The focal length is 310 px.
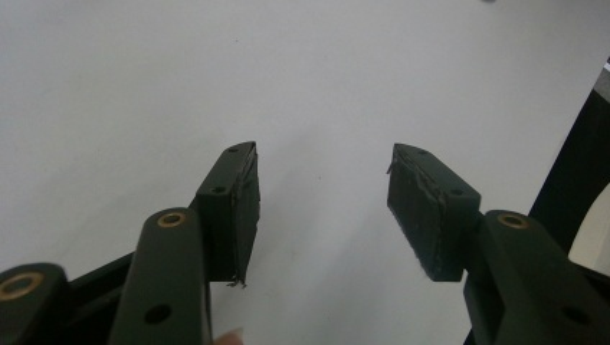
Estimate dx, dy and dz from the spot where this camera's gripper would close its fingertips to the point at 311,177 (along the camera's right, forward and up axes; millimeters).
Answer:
(-2, 43, -7)

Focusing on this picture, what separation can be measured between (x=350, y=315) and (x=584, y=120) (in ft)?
0.692

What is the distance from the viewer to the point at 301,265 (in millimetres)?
137

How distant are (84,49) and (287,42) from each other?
9.9cm

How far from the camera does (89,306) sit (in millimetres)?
64

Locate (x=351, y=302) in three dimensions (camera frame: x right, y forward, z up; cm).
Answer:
(2.0, 13.6, -5.7)

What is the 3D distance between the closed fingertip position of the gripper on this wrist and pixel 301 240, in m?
0.048

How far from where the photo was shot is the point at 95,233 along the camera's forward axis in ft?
0.401

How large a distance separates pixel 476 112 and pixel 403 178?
0.121 metres

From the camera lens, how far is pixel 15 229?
0.117 meters

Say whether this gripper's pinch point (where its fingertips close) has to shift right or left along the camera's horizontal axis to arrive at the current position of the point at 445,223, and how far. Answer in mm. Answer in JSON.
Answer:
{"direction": "right", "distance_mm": 30}

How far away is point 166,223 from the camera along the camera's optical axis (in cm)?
7.5

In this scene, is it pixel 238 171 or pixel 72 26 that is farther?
pixel 72 26

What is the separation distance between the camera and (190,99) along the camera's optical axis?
0.489 feet

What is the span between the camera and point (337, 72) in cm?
17.4

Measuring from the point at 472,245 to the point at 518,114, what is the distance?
162 mm

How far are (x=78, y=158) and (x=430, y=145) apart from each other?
17.1cm

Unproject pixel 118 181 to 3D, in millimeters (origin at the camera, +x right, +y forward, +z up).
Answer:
(-78, 130, -4)

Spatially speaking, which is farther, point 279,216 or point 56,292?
point 279,216

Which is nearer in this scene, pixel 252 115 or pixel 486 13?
pixel 252 115

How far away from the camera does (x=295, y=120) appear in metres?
0.159

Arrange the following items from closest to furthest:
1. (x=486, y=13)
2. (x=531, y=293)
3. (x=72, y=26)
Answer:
(x=531, y=293)
(x=72, y=26)
(x=486, y=13)

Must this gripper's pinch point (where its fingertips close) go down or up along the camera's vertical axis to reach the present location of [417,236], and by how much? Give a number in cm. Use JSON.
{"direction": "down", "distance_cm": 2.3}

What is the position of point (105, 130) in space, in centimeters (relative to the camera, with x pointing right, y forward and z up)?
(-8.7, 13.6, 1.9)

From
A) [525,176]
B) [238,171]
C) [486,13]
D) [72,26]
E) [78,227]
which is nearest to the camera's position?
[238,171]

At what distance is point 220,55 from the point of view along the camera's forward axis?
16.0 cm

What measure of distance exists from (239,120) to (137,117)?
0.149ft
